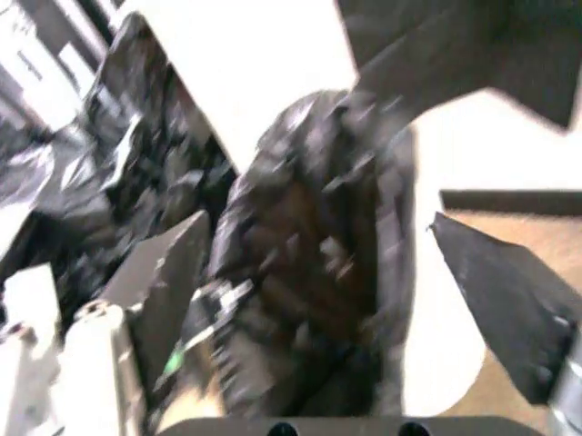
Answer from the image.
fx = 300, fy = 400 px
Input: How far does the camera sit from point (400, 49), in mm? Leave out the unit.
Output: 429
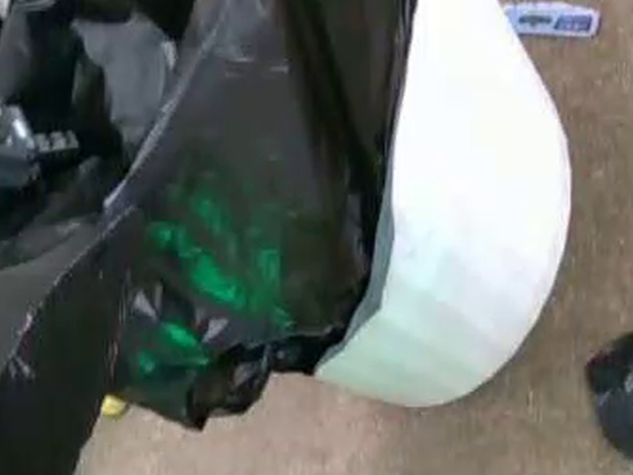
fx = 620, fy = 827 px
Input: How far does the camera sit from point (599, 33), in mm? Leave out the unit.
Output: 477
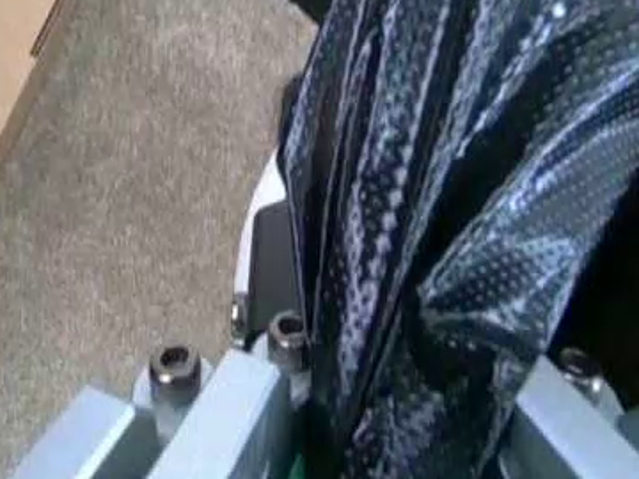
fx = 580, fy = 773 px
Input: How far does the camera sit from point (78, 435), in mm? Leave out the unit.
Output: 73
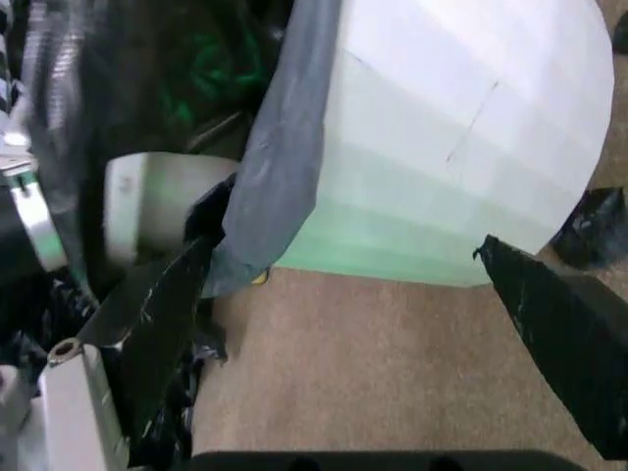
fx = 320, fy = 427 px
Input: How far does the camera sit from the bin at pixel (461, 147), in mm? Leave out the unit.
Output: 142
